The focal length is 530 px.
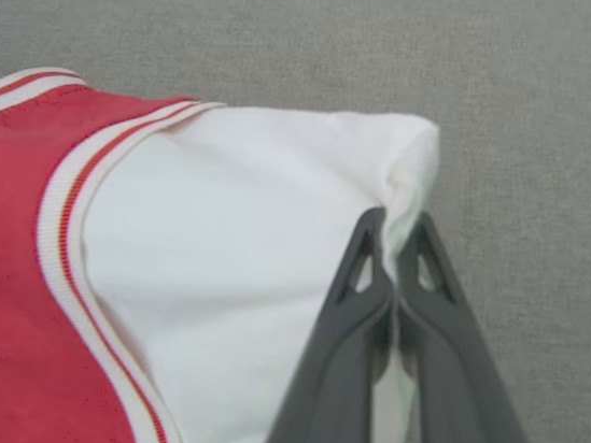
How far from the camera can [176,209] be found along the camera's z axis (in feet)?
0.465

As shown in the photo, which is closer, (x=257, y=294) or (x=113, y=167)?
(x=257, y=294)

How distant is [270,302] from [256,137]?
0.144 ft

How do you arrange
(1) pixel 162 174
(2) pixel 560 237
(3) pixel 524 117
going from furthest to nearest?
(3) pixel 524 117
(2) pixel 560 237
(1) pixel 162 174

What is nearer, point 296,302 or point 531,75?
point 296,302

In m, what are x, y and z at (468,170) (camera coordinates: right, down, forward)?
(0.088, -0.026, 0.257)

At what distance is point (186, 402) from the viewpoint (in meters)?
0.154

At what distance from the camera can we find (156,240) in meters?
0.143

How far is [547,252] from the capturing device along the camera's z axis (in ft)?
0.768

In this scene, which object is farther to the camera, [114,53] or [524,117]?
[114,53]

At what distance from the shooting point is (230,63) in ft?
1.015

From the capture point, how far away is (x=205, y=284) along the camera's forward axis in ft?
0.447

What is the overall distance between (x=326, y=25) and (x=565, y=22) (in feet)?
0.492

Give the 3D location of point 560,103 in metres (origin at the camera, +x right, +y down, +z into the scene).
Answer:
(0.146, -0.065, 0.268)

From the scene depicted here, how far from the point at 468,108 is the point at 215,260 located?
193 mm

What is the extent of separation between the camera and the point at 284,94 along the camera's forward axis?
11.51 inches

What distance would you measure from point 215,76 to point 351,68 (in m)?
0.077

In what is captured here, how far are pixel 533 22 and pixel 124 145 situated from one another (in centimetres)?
26.4

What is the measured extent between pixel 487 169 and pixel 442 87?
0.057m

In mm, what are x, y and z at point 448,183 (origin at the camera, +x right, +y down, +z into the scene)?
(75, -19, 252)

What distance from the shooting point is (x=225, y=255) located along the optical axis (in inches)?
5.23

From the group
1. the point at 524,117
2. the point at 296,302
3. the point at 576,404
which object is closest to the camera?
the point at 296,302

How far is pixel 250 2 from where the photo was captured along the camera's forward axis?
1.110 ft
